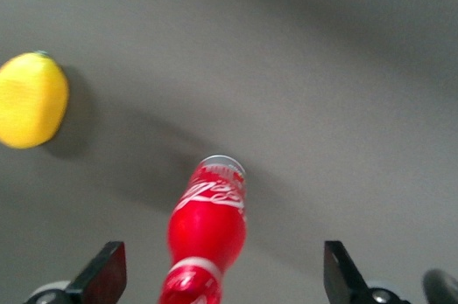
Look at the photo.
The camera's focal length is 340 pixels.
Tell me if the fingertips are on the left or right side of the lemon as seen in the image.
Right
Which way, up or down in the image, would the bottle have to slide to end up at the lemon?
Up
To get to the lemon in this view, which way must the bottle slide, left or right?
Left
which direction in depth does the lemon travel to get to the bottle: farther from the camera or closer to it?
Closer
